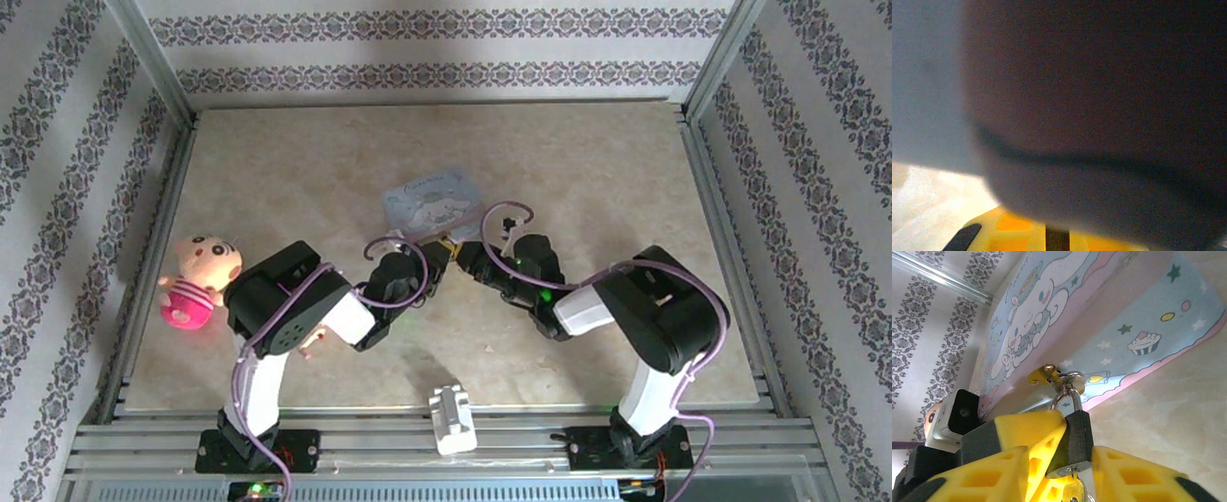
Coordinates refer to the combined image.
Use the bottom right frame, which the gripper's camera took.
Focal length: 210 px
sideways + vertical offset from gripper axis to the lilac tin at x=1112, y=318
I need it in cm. right 2.3 and up 5.6
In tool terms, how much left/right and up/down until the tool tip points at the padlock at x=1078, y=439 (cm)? right 0.9 and up 0.0
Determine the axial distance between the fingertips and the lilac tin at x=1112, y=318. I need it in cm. 2.7
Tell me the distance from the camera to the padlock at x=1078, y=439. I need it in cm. 10.3
